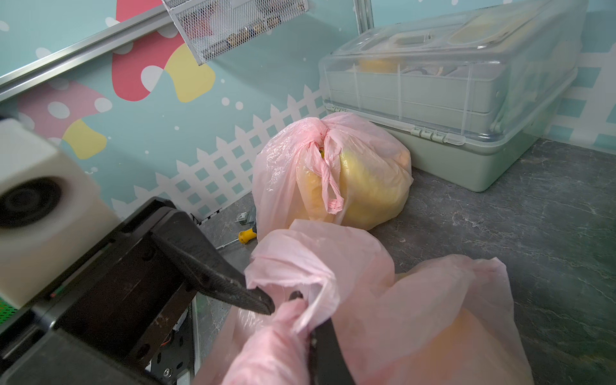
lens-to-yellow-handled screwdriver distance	48.6 centimetres
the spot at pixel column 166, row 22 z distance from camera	44.0 centimetres
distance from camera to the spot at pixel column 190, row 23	36.6 centimetres
